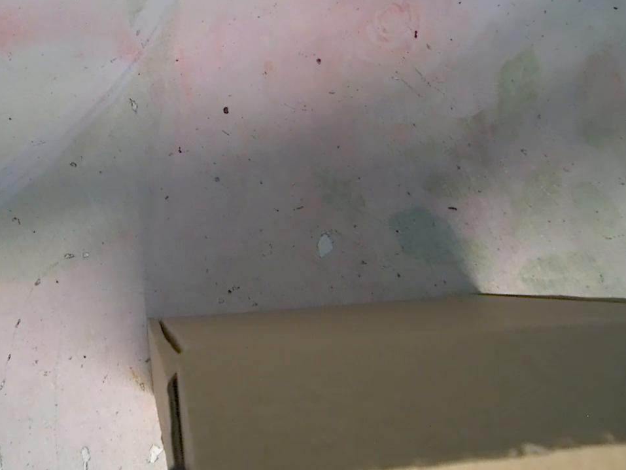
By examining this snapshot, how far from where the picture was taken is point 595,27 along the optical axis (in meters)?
0.366

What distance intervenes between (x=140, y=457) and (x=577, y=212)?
311mm

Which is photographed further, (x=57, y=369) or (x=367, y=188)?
(x=367, y=188)

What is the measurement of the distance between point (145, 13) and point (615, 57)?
12.61 inches

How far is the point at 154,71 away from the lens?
0.246 m

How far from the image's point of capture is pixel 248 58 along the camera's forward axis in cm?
26.9

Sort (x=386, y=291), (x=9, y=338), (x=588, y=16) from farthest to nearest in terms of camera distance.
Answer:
(x=588, y=16)
(x=386, y=291)
(x=9, y=338)

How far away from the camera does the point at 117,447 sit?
22.2cm

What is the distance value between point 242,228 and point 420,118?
0.135 m

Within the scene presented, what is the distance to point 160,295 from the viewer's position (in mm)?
237

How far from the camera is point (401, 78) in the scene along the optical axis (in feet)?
1.007

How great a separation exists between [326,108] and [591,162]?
0.184 m

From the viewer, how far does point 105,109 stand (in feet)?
0.763

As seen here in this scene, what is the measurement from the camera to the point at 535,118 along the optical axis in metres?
0.341

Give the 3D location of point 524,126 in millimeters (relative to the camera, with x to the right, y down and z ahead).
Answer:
(130, -66, 337)

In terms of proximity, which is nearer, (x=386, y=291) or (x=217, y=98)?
(x=217, y=98)

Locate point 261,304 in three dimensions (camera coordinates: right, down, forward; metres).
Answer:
(-0.032, 0.038, 0.259)
